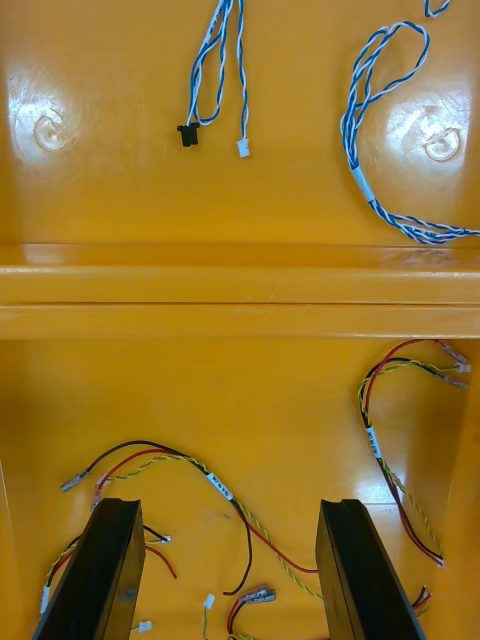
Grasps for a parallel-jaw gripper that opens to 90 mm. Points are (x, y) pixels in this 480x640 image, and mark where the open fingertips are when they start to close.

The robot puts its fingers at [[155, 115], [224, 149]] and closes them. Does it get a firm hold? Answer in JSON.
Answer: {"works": true}

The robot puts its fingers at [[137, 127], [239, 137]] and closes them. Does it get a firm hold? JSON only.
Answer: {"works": true}

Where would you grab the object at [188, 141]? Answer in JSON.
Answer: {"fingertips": [[157, 128], [219, 134]]}

